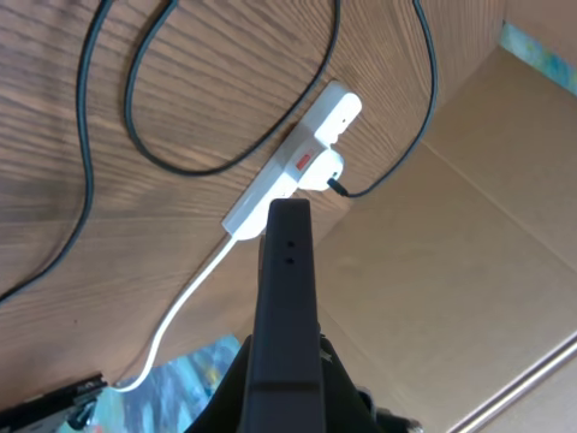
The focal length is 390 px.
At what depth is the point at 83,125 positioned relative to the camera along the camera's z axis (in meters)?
0.211

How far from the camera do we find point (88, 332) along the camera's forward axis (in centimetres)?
42.5

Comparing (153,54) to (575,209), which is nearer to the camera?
(153,54)

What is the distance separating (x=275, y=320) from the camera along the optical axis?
80 mm

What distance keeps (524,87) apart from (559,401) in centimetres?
53.1

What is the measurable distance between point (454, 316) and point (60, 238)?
25.52 inches

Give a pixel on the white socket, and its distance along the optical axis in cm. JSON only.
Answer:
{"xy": [291, 167], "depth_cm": 40.0}

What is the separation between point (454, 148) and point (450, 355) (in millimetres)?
379

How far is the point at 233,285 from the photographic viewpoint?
2.119ft

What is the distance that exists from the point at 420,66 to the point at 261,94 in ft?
0.962

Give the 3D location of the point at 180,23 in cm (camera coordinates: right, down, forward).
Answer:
(-6.4, -11.6, 23.4)

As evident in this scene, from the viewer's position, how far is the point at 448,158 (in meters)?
0.719

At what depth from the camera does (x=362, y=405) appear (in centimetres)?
6.2

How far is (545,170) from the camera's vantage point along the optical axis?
2.131ft

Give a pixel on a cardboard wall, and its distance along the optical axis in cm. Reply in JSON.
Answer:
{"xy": [485, 277], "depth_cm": 68.4}

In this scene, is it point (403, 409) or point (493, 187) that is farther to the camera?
point (403, 409)

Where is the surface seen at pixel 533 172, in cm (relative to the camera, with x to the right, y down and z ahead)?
(41.8, -7.5, 65.7)

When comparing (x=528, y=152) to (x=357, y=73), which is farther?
(x=528, y=152)

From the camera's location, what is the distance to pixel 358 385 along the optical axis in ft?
2.554
